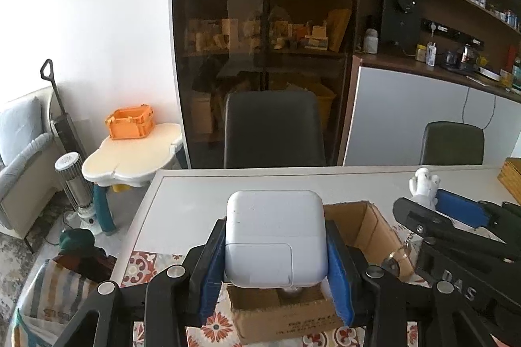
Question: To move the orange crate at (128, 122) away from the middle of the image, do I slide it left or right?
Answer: left

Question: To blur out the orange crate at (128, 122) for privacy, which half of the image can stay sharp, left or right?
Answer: right

